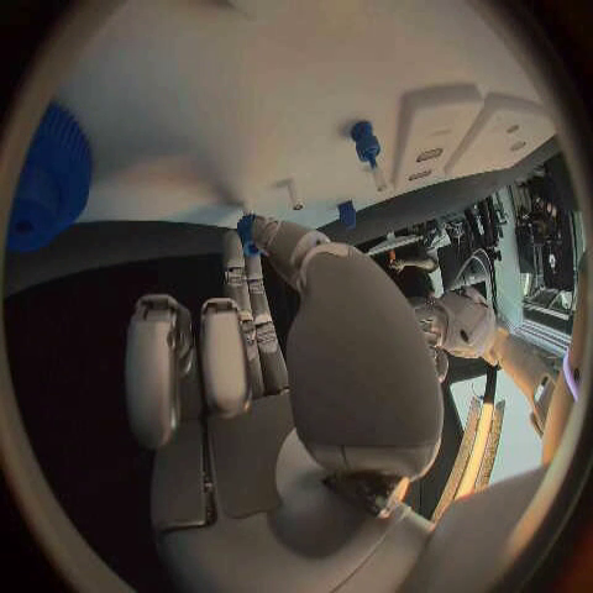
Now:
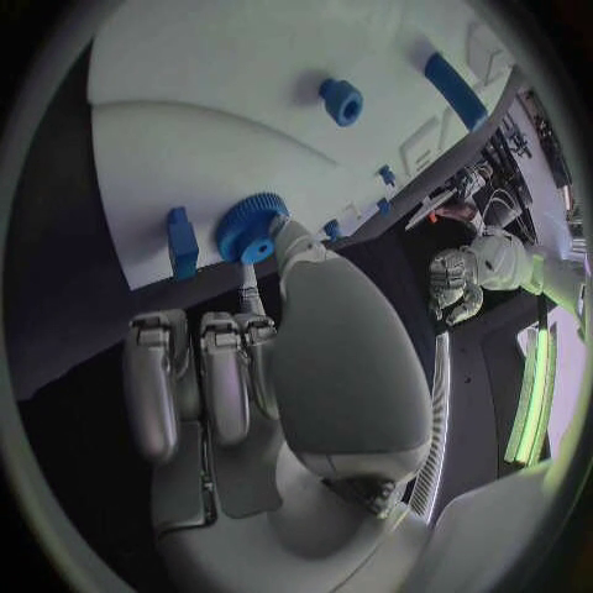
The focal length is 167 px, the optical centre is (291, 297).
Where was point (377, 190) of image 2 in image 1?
[343, 178]
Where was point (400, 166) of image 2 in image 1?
[391, 151]
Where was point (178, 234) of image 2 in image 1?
moved
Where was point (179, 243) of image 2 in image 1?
moved
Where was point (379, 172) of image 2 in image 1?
[354, 132]
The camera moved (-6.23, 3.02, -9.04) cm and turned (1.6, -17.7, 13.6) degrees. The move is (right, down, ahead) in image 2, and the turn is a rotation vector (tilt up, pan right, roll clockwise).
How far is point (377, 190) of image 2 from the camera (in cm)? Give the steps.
Same point in image 1: (343, 178)
Lens distortion: too large to triangulate
Estimated depth: about 20.8 cm
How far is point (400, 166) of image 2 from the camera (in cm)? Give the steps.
Same point in image 1: (391, 151)
Lens distortion: too large to triangulate
Estimated depth: about 16.7 cm
